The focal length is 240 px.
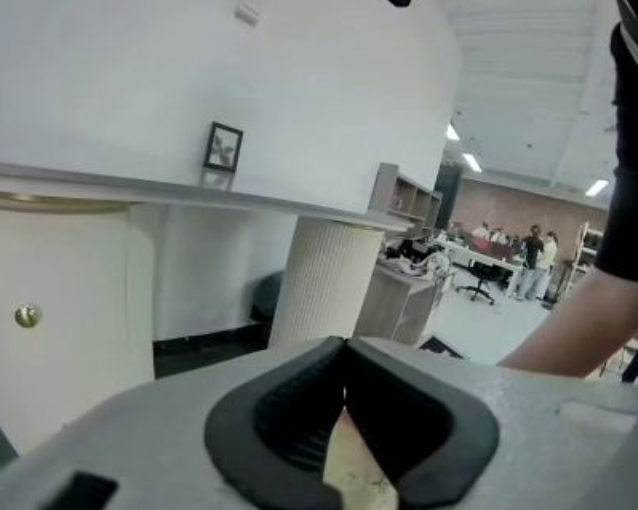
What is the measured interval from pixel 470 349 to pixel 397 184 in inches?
68.19

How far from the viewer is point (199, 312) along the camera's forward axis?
0.956 m

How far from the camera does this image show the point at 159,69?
522 millimetres

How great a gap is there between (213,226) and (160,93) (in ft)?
1.585

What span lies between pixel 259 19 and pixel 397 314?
1545mm

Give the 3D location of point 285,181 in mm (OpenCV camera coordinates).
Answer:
(-146, -309, 985)

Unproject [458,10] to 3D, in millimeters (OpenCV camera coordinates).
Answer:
(1158, -2061, 1218)

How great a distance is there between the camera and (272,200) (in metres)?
0.360

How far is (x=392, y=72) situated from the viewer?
116.0 centimetres

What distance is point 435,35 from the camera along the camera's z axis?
4.291 feet

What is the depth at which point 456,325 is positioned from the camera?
2.461 metres

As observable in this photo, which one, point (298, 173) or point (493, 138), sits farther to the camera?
point (493, 138)

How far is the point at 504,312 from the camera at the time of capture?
9.931 ft

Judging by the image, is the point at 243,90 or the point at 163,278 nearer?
the point at 243,90

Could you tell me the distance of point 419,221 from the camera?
178.6 centimetres

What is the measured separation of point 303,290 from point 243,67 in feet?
2.573

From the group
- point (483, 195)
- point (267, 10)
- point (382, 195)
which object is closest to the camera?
point (267, 10)

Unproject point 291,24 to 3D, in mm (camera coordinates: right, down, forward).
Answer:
(-128, -890, 692)

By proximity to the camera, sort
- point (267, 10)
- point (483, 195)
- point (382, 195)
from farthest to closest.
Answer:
point (483, 195)
point (382, 195)
point (267, 10)

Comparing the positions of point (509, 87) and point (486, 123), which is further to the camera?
point (486, 123)

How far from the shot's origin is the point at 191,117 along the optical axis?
0.650 meters

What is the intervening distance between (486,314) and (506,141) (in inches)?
119.97

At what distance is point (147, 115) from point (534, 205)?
20.258 ft
